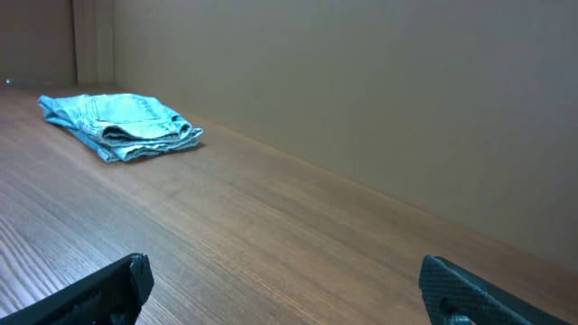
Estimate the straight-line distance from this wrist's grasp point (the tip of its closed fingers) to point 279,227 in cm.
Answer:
35.2

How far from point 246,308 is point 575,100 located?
0.552m

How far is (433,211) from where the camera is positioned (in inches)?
22.91

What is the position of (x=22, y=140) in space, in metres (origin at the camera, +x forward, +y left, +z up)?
(0.513, 0.467, 0.037)

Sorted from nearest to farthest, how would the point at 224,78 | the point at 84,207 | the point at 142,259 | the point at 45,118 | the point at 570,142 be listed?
1. the point at 142,259
2. the point at 84,207
3. the point at 570,142
4. the point at 45,118
5. the point at 224,78

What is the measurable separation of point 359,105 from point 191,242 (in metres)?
0.417

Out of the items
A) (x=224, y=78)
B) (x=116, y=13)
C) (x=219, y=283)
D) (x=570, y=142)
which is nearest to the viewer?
(x=219, y=283)

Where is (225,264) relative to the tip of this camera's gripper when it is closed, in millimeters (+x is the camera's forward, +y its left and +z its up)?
(256, 73, -88)

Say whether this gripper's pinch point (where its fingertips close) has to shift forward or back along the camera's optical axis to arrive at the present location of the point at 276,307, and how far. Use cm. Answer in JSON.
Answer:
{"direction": "forward", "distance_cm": 21.7}

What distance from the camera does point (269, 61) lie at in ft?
2.224

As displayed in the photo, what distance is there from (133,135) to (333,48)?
425 mm

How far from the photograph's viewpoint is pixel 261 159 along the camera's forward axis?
0.654 metres

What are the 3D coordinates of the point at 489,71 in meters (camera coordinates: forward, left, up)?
(0.479, -0.336, 0.148)

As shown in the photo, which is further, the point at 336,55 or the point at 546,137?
the point at 336,55

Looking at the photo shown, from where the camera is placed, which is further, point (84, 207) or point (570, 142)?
point (570, 142)

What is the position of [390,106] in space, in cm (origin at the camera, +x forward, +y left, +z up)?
(57.2, -20.4, 10.7)

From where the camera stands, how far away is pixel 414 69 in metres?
0.535

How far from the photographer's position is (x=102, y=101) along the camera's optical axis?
0.637 m

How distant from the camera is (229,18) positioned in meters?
0.702

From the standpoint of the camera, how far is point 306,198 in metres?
0.539

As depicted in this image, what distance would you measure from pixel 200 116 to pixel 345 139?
0.429 m

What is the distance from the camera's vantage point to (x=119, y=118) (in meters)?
0.619

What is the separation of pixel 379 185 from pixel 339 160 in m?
0.102

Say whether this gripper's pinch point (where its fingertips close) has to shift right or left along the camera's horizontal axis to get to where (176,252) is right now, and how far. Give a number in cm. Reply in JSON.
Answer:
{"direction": "left", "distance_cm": 13.2}

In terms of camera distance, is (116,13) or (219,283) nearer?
(219,283)

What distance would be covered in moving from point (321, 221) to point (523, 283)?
0.316 meters

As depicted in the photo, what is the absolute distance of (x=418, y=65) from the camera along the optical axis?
52.9 centimetres
